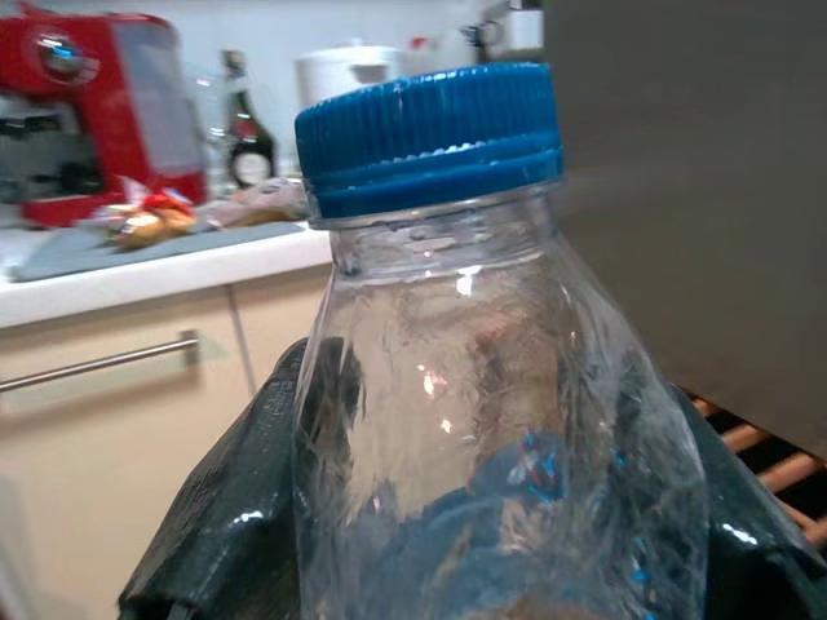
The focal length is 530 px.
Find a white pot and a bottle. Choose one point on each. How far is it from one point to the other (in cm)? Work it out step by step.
White pot: pixel (331, 71), depth: about 85.0 cm
Bottle: pixel (251, 162), depth: about 90.7 cm
Offset across the image: about 19.7 cm
Depth offset = 90.7 - 85.0 = 5.7 cm
Straight-line distance = sqrt(offset across the image^2 + depth offset^2) = sqrt(19.7^2 + 5.7^2) = 20.5 cm
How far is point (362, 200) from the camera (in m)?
0.065
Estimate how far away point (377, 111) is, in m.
0.061
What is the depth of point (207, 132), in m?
0.930
